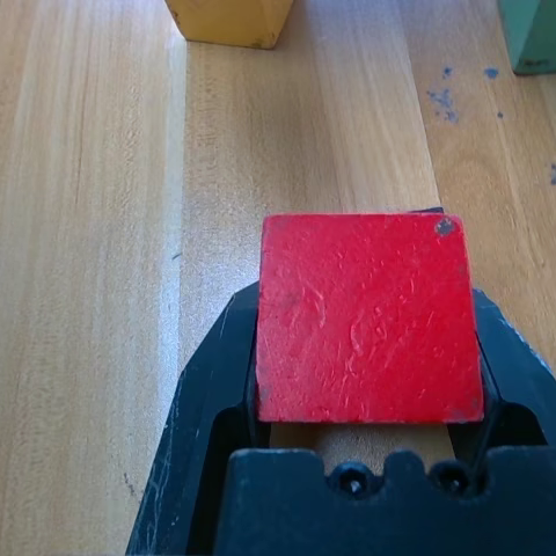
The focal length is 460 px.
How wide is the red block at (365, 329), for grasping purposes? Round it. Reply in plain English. The physical width of the red block at (365, 329) comes out to 4 cm.
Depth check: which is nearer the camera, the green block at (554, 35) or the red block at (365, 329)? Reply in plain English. Measured from the camera, the closer of the green block at (554, 35) and the red block at (365, 329) is the red block.
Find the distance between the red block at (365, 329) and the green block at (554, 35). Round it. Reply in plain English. As the crow flies, the red block at (365, 329) to the green block at (554, 35) is 11 cm.
